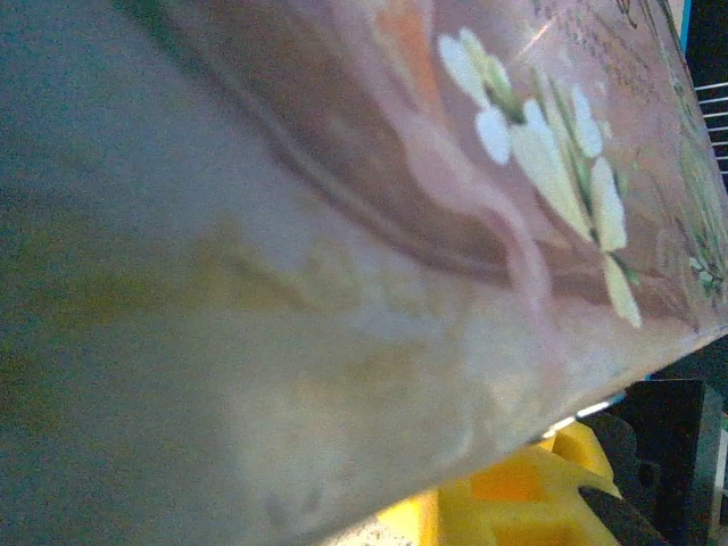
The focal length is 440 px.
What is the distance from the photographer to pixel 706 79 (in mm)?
565

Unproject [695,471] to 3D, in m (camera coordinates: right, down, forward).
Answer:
(0.086, 0.051, 0.113)

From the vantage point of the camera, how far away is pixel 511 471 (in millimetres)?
67

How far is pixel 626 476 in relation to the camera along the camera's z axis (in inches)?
4.51

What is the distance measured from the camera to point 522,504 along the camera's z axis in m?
0.06

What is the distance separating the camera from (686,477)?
11.3 cm

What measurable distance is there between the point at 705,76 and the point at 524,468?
0.71 metres

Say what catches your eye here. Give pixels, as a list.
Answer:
- lid (340,228)

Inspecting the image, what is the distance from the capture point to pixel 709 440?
0.387ft

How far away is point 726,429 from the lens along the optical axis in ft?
0.41

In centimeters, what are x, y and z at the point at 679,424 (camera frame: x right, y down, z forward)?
(8.7, 4.2, 12.0)

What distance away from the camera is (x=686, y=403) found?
12.2 cm
